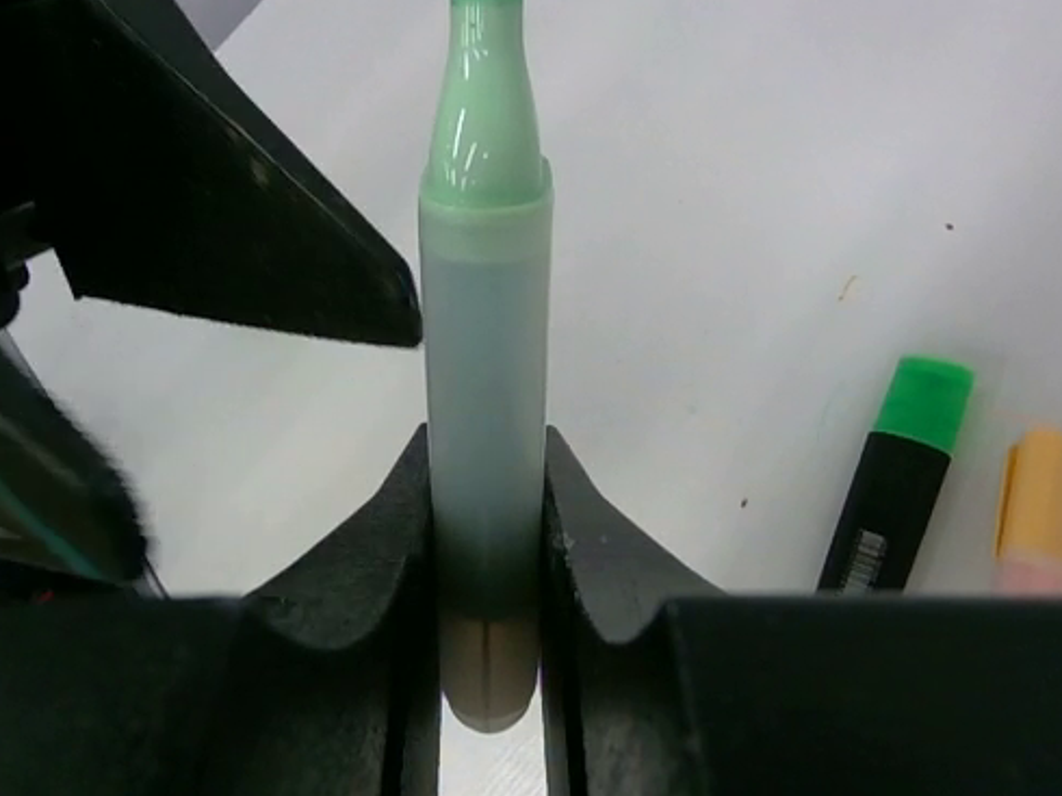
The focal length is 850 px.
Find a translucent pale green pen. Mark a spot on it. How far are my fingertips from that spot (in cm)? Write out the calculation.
Where the fingertips would meet: pixel (490, 448), depth ≈ 14.9 cm
Translucent pale green pen: pixel (488, 181), depth ≈ 8.1 cm
Ahead = object depth - fingertip depth = 8.1 - 14.9 = -6.8 cm
Right of the fingertips ≈ 0.1 cm
Down from the fingertips ≈ -3.5 cm
Straight-line distance = √(ahead² + right² + down²) = √((-6.8)² + 0.1² + (-3.5)²) = 7.6 cm
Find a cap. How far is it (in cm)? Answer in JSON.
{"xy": [1047, 467], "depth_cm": 26.3}
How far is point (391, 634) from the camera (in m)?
0.065
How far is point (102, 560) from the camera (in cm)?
7.8
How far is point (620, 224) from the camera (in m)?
0.404
